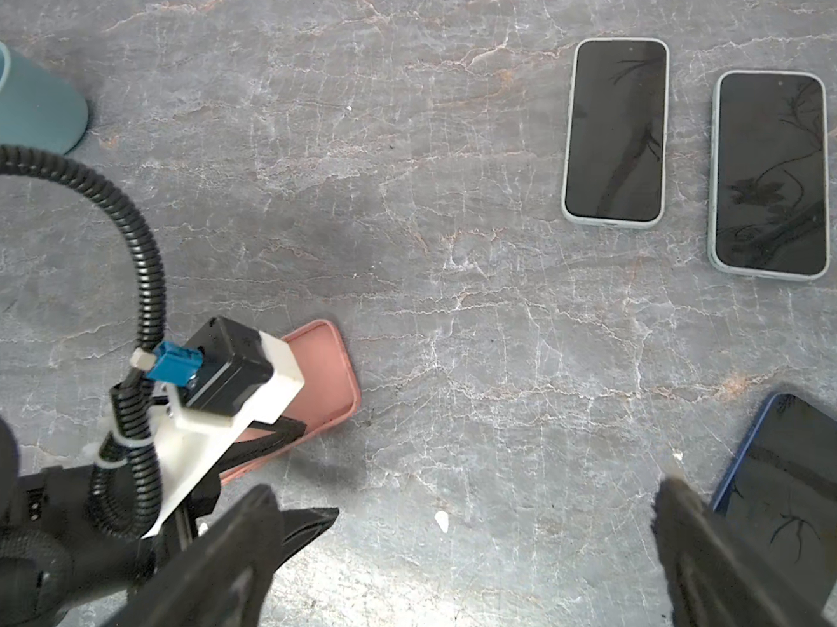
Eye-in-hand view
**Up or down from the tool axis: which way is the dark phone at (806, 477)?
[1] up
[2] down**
[2] down

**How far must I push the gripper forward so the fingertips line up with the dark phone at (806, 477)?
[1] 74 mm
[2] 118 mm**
[2] 118 mm

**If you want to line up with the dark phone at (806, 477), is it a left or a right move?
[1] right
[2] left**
[1] right

